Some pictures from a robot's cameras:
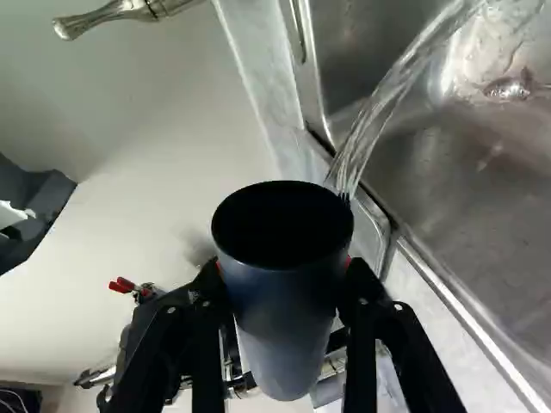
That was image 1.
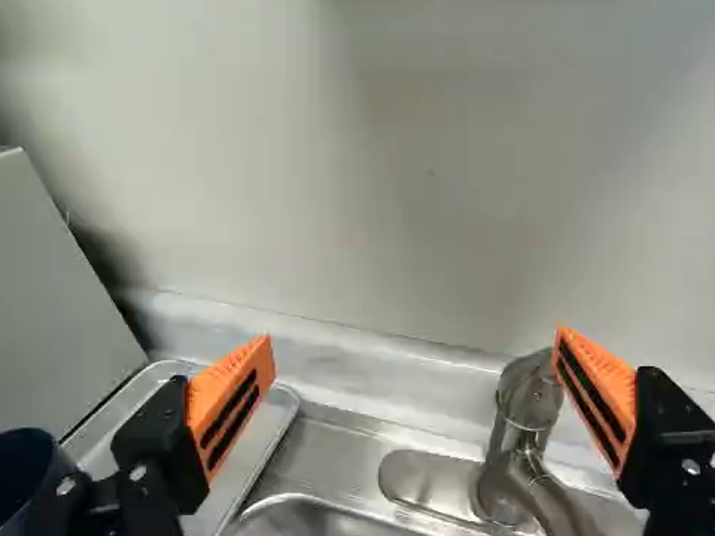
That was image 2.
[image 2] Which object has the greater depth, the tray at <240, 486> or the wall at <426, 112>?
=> tray
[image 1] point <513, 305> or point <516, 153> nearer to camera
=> point <513, 305>
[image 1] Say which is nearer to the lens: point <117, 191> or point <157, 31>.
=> point <157, 31>
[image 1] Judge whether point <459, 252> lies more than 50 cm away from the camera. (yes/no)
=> no
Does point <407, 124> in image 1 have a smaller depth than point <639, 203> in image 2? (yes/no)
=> no
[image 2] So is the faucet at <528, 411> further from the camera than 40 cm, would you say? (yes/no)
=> no
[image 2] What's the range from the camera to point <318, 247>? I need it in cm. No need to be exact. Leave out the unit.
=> 40
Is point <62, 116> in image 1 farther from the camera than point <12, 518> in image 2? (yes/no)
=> yes
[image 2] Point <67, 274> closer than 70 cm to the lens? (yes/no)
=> yes
